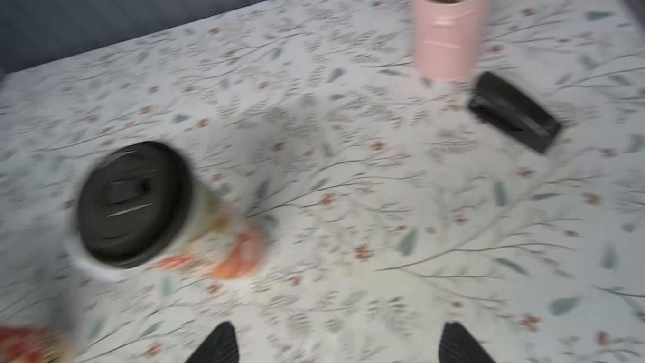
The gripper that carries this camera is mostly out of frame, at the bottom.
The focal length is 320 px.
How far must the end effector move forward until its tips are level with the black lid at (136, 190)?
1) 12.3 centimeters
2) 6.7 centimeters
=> 1
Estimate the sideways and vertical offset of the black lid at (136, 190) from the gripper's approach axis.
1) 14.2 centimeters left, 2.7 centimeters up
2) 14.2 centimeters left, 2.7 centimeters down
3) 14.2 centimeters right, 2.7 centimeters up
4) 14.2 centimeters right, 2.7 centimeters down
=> 2
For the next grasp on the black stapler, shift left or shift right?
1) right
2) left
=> 1
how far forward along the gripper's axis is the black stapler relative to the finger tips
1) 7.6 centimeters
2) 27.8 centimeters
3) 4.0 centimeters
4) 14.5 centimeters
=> 2
